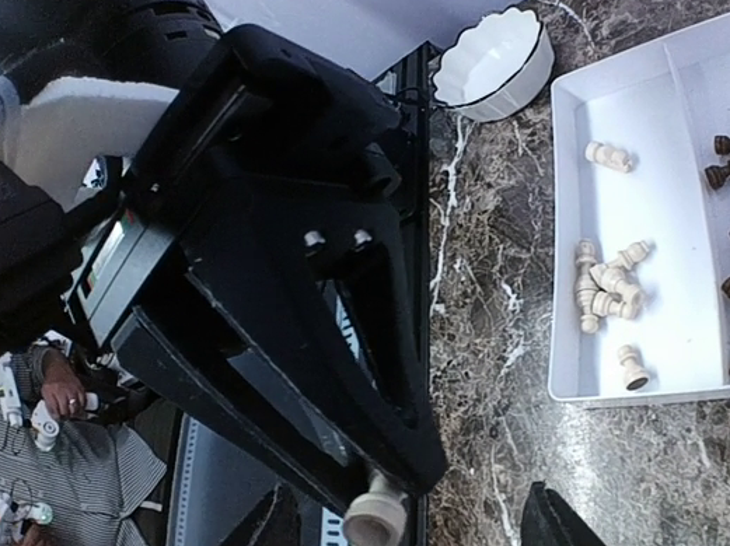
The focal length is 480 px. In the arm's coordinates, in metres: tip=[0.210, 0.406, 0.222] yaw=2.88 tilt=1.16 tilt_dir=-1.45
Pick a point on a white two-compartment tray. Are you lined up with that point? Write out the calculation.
White two-compartment tray: at (673, 143)
Where the gripper would land if it went straight down: (410, 515)
Gap right in the image ≈ 0.079 m
Gap up in the image ≈ 0.238 m
Image right, in the arm's axes = (cos(yaw), sin(yaw)) = (cos(2.88), sin(2.88)) = (-0.966, 0.259)
Image up, in the arm's axes = (-sin(yaw), cos(yaw)) = (-0.259, -0.966)
Move = gap right × image right + gap up × image up = 0.079 × (-0.966, 0.259) + 0.238 × (-0.259, -0.966) = (-0.138, -0.209) m
New position = tip + move = (0.210, 0.406) + (-0.138, -0.209) = (0.072, 0.197) m
Distance to move = √((-0.138)² + (-0.209)²) = 0.250 m
Lined up (within 0.02 m)? 0.250 ≥ 0.02, so no
